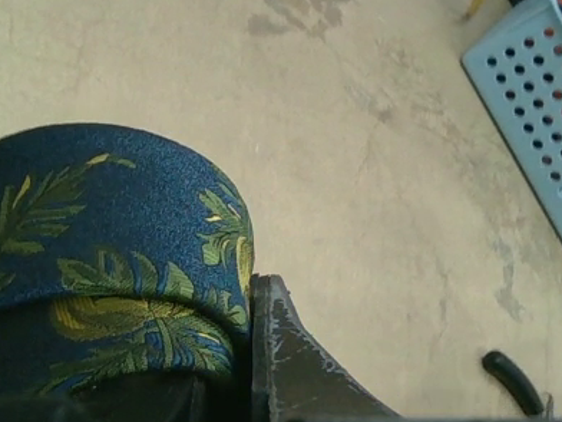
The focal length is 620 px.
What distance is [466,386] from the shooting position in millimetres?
353

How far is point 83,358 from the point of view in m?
0.090

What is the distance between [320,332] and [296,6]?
0.612 feet

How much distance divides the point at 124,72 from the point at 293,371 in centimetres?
19.0

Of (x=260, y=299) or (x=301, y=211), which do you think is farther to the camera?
(x=301, y=211)

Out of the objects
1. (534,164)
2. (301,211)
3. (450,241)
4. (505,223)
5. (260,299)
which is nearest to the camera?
(260,299)

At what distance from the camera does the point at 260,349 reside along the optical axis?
10.1 centimetres

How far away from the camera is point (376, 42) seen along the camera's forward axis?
1.327ft

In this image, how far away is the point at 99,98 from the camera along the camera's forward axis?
0.238 metres

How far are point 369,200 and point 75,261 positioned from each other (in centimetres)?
25.9

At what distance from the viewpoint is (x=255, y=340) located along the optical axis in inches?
4.12

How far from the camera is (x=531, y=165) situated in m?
0.491

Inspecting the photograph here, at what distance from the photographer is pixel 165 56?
10.59 inches

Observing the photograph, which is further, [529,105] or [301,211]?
[529,105]

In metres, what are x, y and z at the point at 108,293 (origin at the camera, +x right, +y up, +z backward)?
(-0.027, -0.013, -0.095)

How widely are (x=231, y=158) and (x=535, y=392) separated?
0.249 meters

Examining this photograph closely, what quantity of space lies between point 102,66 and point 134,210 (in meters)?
0.160

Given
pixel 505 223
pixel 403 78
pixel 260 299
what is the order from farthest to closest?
pixel 505 223 → pixel 403 78 → pixel 260 299

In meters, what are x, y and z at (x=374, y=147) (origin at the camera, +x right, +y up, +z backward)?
(0.055, 0.038, -0.363)

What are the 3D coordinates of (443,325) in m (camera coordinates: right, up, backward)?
(0.093, -0.065, -0.355)

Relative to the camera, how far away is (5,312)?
0.316 ft

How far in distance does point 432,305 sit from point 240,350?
0.885 ft

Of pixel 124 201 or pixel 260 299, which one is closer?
pixel 124 201
